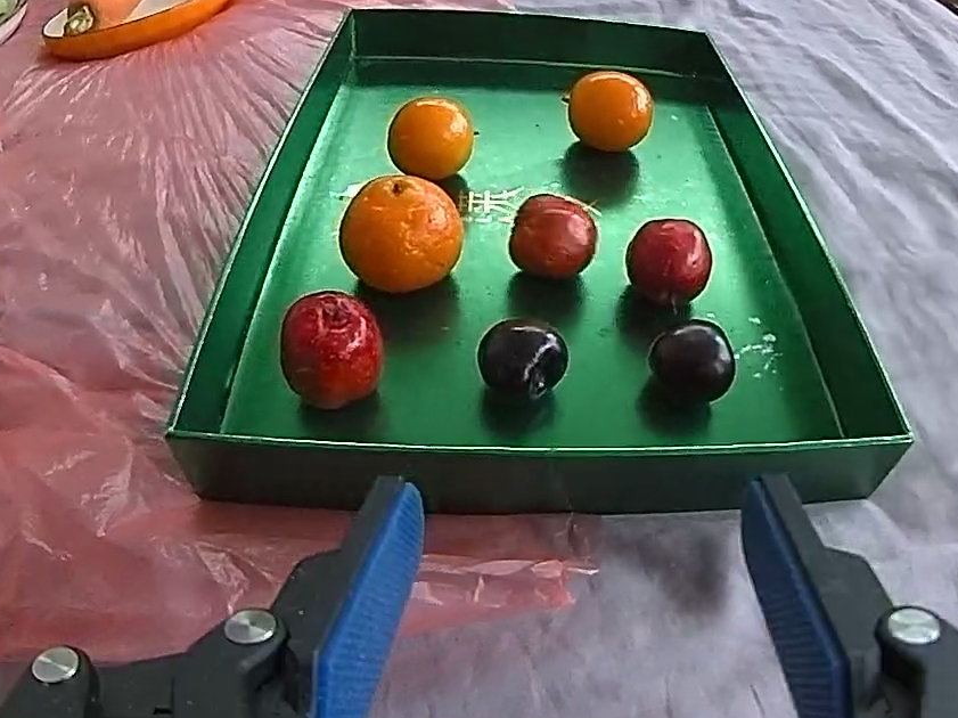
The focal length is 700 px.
teleop here, will the orange at (402,229) fit between the pads at 2 cm open?
Answer:
No
To grasp the small red fruit at (554,229), what opening width is needed (cm)?
Answer:
3.1 cm
What's the depth of the red apple at (332,352) in this frame (cm)?
Answer:
20.1 cm
Please report the distance between the lens and the orange at (402,229). Give it in cm.
Answer:
23.6 cm
